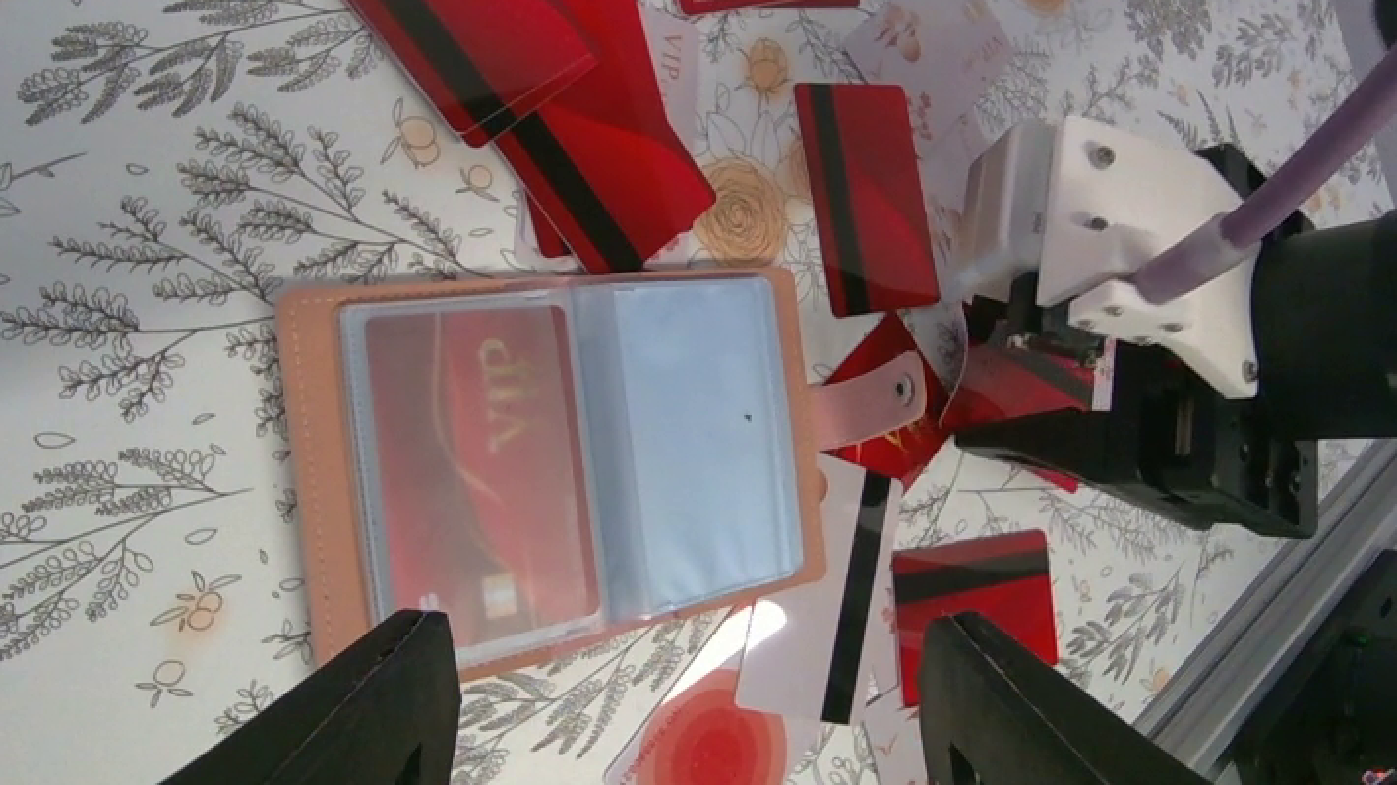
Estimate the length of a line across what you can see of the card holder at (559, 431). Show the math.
Real size ≈ 9.9 cm
Opposite edges: (598, 278), (612, 631)
Apparent size = sqrt((612 - 598)^2 + (631 - 278)^2) = 353 px
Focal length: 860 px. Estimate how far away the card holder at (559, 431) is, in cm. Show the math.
Depth = focal length * real size / apparent size = 860 * 9.9 / 353 = 24.1 cm
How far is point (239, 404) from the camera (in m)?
0.205
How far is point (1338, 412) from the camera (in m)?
0.211
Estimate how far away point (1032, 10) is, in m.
0.379
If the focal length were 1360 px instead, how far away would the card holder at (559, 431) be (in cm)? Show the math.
Depth = focal length * real size / apparent size = 1360 * 9.9 / 353 = 38.1 cm
